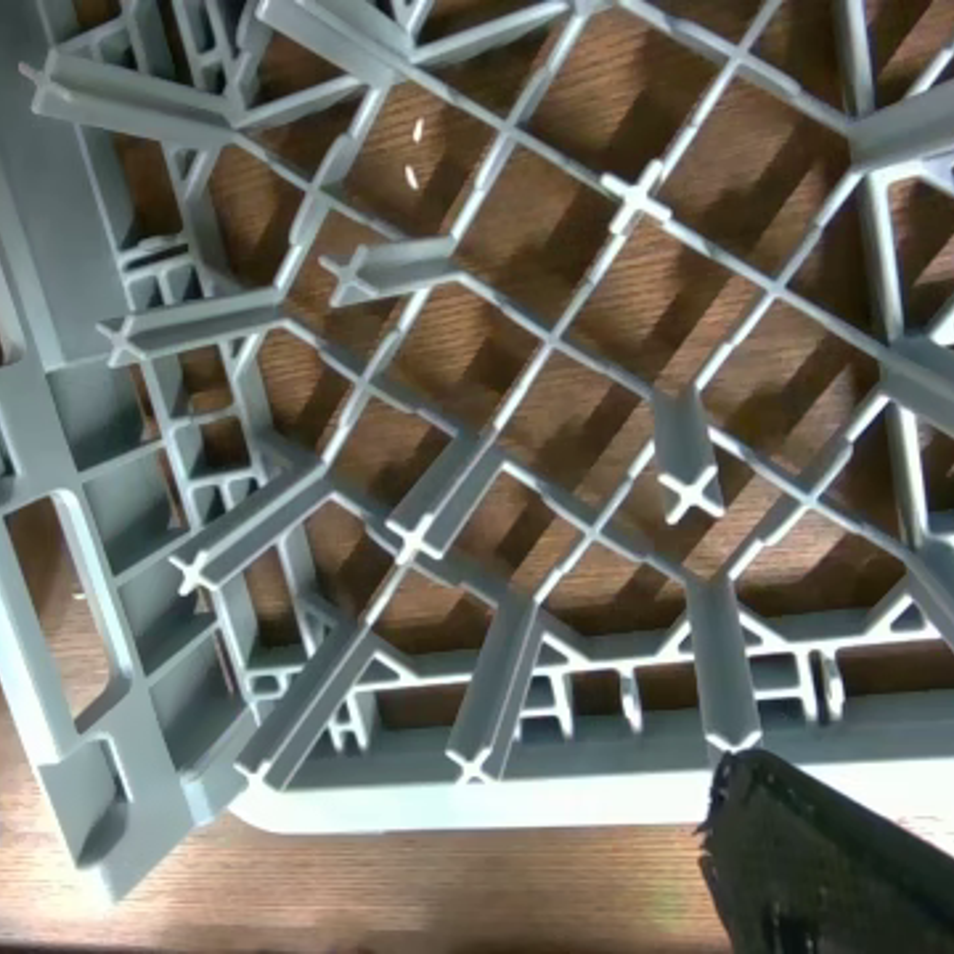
Is the dishwasher rack located at (624,372) on the left or right of the gripper as seen in the photo? Answer in a sentence.
The side of the gripper that the dishwasher rack located at (624,372) is on is the right.
Along the gripper's forward direction, how far do the fingertips have left to the dishwasher rack located at (624,372)? Roughly is fine. Answer in a sentence.
For the fingertips to be even with the dishwasher rack located at (624,372), the arm must advance 6 inches.
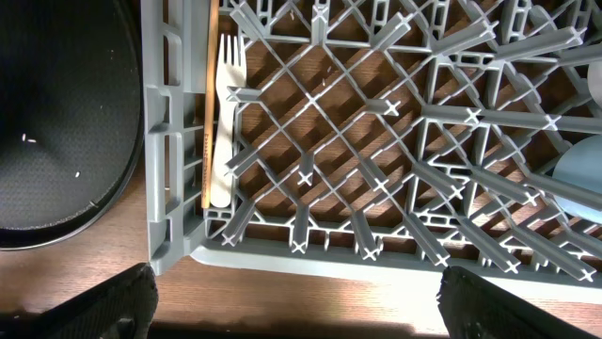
Is the pale fork located at (224,113) on the left or right of the gripper as seen in the photo? Answer in a sentence.
The side of the gripper that the pale fork located at (224,113) is on is the left.
Along the gripper's forward direction, how far do the fingertips have left to the light blue cup located at (578,174)? Roughly is fine. Answer in a sentence.
For the fingertips to be even with the light blue cup located at (578,174), the arm must advance 6 inches.
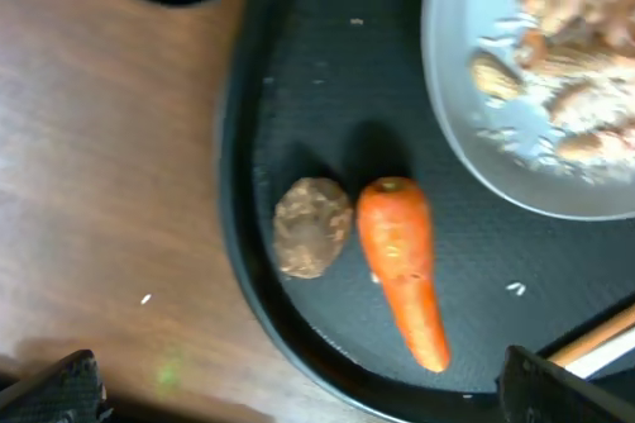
Is the carrot located at (405,270) on the left or right of the gripper as seen in the photo? Answer in a sentence.
The side of the gripper that the carrot located at (405,270) is on is the right.
Along the gripper's forward direction, how far do the fingertips have left to the carrot located at (405,270)? Roughly is fine. Answer in a sentence.
For the fingertips to be even with the carrot located at (405,270), the arm must advance 4 inches.
